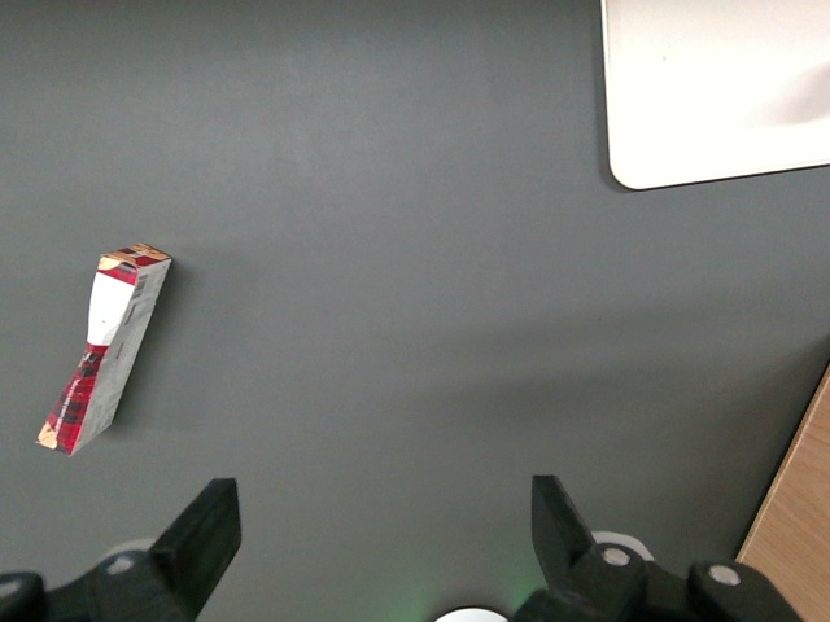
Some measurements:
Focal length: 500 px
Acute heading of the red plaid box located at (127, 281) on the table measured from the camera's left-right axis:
64 degrees
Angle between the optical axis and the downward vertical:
12 degrees
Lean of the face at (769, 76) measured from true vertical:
90 degrees
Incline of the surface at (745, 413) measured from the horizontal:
0 degrees
